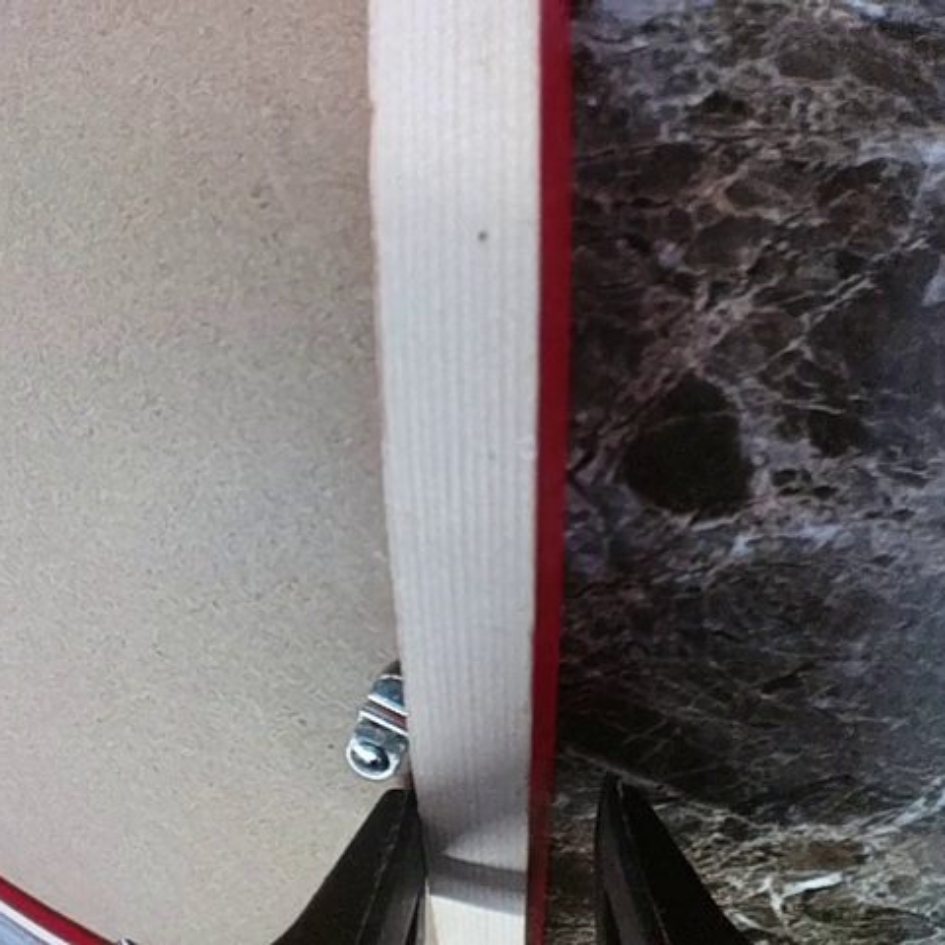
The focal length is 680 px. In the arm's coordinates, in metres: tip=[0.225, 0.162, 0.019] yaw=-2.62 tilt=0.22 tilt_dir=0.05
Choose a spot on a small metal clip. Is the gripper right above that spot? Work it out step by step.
Small metal clip: at (377, 749)
Where the gripper would land: (512, 816)
Offset right in the picture ≈ -0.021 m
Offset up in the picture ≈ 0.009 m
Picture right, in the arm's axes = (cos(yaw), sin(yaw)) = (cos(-2.62), sin(-2.62)) = (-0.867, -0.498)
Picture up, in the arm's axes = (-sin(yaw), cos(yaw)) = (0.498, -0.867)
Move = offset right × picture right + offset up × picture up = -0.021 × (-0.867, -0.498) + 0.009 × (0.498, -0.867) = (0.023, 0.003) m
Target = tip + move = (0.225, 0.162) + (0.023, 0.003) = (0.248, 0.165) m
Length of the move = √(0.023² + 0.003²) = 0.023 m
Lined up (within 0.02 m)? 0.023 ≥ 0.02, so no
